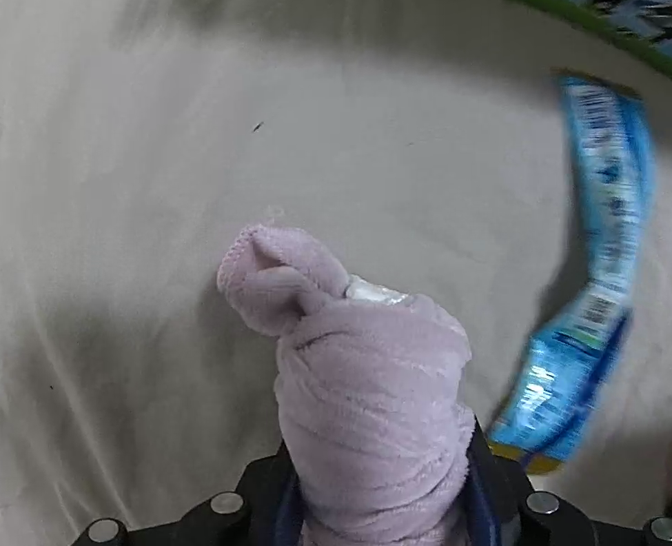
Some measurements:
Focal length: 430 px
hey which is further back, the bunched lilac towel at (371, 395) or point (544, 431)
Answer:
point (544, 431)
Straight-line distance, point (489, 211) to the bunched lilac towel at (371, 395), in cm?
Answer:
11.3 cm
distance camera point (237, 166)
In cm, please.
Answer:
17.1 cm
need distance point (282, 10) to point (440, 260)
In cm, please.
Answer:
13.9 cm
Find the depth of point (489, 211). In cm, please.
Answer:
16.6 cm
